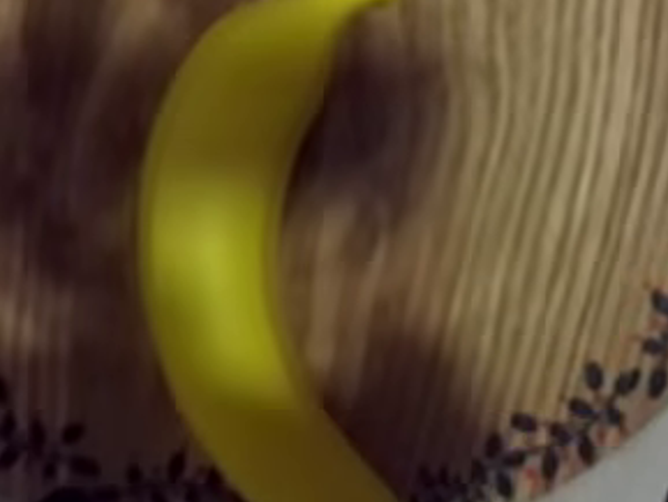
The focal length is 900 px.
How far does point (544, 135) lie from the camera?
0.240m

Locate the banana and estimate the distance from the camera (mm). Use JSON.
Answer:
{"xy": [220, 281], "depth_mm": 211}

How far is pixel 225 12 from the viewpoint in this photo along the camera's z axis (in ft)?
0.754

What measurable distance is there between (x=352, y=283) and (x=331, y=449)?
0.046 m

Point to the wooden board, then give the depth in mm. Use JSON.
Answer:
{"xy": [579, 96], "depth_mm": 239}

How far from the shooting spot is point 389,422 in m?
0.248

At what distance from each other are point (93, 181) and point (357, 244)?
73 millimetres

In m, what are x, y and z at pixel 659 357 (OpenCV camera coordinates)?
(0.093, 0.030, 0.244)

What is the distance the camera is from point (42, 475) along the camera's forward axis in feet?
0.808

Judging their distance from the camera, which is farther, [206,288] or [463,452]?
[463,452]

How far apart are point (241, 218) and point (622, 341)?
0.113 metres

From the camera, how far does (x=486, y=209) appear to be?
0.792 feet

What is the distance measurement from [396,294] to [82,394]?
3.66 inches

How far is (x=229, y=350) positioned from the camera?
21.3 centimetres

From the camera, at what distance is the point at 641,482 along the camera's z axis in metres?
0.263

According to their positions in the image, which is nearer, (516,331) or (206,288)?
(206,288)

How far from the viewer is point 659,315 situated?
0.794 ft

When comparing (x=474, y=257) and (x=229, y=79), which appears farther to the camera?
(x=474, y=257)

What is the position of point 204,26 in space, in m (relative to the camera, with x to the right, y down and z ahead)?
(-0.034, -0.059, 0.230)
